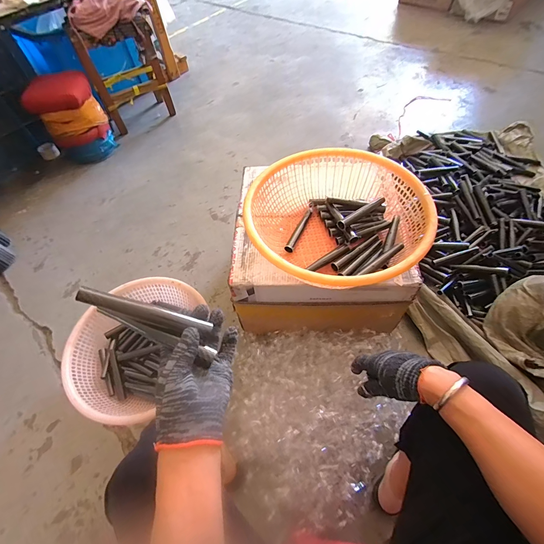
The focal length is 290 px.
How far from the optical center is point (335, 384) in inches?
29.41

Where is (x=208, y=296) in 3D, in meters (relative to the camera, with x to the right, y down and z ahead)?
(-0.219, 0.085, 1.018)

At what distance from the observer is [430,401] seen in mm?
391

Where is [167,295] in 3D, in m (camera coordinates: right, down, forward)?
(-0.336, 0.075, 0.943)

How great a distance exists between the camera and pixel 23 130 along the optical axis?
1375 millimetres

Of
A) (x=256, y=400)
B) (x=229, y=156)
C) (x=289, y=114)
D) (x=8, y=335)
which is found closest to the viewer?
(x=256, y=400)

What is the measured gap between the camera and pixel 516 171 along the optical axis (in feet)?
3.998

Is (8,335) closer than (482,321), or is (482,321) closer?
(482,321)

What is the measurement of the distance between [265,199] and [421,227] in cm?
37.1

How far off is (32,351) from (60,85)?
3.533ft

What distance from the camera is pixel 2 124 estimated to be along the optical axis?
4.333ft

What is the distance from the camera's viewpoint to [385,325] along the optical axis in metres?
0.878

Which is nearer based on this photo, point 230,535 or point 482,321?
point 230,535

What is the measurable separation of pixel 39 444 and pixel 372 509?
0.869 m

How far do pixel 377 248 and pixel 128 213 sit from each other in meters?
1.047

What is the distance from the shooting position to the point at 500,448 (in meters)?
0.330

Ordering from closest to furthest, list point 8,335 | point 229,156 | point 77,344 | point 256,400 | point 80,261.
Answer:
point 256,400
point 77,344
point 8,335
point 80,261
point 229,156

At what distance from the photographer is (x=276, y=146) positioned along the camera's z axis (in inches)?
56.30

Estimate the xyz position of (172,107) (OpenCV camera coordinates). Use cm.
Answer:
(-54.8, -90.3, 161.8)

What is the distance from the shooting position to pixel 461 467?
0.457 m

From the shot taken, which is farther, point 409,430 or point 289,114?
point 289,114

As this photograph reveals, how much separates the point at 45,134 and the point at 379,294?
1.704 m

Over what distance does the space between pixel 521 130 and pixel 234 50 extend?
1777 mm
